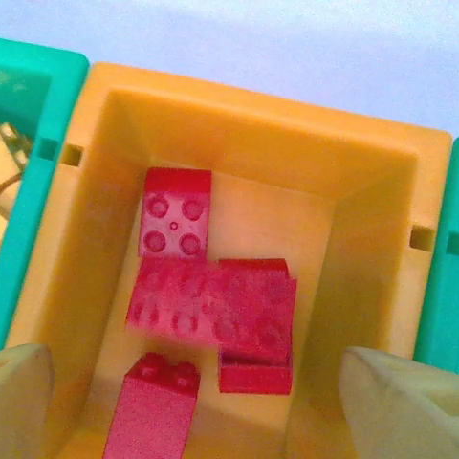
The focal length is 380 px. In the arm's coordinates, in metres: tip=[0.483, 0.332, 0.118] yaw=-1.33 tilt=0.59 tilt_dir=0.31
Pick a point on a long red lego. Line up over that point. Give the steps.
Long red lego: pixel (158, 397)
Spot straight below the gripper: (202, 335)
Offset right in the image ~ -0.018 m
Offset up in the image ~ -0.027 m
Image right, in the arm's axes = (cos(yaw), sin(yaw)) = (cos(-1.33), sin(-1.33)) = (0.238, -0.971)
Image up, in the arm's axes = (-sin(yaw), cos(yaw)) = (0.971, 0.238)
Move = offset right * image right + offset up * image up = -0.018 * (0.238, -0.971) + (-0.027) * (0.971, 0.238) = (-0.031, 0.011) m
New position = tip + move = (0.483, 0.332) + (-0.031, 0.011) = (0.452, 0.343) m
Distance to move = sqrt((-0.031)**2 + 0.011**2) = 0.033 m
Lined up before the move (within 0.02 m)? 0.033 >= 0.02, so no
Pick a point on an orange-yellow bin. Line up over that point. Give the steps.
Orange-yellow bin: pixel (328, 190)
Spot straight below the gripper: (202, 335)
Offset right in the image ~ 0.057 m
Offset up in the image ~ 0.061 m
Image right, in the arm's axes = (cos(yaw), sin(yaw)) = (cos(-1.33), sin(-1.33)) = (0.238, -0.971)
Image up, in the arm's axes = (-sin(yaw), cos(yaw)) = (0.971, 0.238)
Move = offset right * image right + offset up * image up = 0.057 * (0.238, -0.971) + 0.061 * (0.971, 0.238) = (0.073, -0.041) m
New position = tip + move = (0.483, 0.332) + (0.073, -0.041) = (0.556, 0.291) m
Distance to move = sqrt(0.073**2 + (-0.041)**2) = 0.084 m
Lined up before the move (within 0.02 m)? 0.084 >= 0.02, so no
